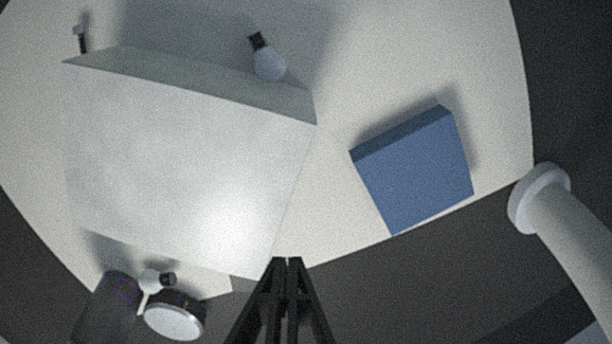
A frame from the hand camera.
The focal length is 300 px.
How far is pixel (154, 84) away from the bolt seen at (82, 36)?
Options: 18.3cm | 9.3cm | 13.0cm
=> 13.0cm
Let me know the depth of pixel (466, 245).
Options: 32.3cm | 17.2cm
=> 32.3cm
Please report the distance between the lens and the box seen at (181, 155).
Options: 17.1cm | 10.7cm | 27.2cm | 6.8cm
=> 17.1cm
